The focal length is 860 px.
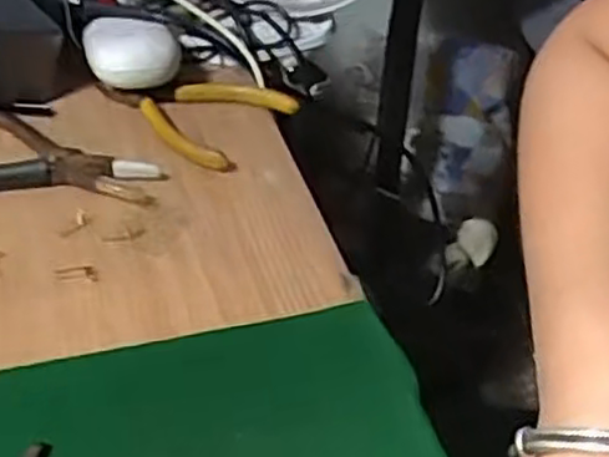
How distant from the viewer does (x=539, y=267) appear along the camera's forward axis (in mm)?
283

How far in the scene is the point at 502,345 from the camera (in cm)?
142.2

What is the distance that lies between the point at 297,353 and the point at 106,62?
24.1 centimetres

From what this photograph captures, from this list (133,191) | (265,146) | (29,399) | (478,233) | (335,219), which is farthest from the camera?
(335,219)

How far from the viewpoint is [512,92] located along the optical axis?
1.48 meters

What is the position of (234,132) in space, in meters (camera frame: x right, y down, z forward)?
(-0.042, -0.058, 0.515)

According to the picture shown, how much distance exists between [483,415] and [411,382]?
99.5cm

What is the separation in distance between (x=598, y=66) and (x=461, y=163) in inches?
47.04

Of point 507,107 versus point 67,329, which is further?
point 507,107

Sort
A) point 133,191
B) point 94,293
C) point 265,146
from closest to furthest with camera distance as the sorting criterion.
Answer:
point 94,293
point 133,191
point 265,146

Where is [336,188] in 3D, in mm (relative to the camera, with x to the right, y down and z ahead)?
(55, -67, 1437)

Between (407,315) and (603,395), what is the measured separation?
3.837 ft

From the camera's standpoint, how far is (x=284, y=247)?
429 millimetres

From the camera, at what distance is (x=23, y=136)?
1.615 ft

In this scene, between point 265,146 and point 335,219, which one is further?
point 335,219

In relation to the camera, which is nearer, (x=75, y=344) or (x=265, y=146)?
(x=75, y=344)

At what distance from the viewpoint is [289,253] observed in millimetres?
426

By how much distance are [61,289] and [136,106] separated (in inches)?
6.24

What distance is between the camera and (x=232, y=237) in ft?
1.42

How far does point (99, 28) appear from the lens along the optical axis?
0.55m

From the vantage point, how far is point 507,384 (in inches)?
54.31

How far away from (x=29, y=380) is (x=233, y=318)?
0.09 meters

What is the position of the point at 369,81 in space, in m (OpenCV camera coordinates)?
(0.118, -0.267, 1.545)
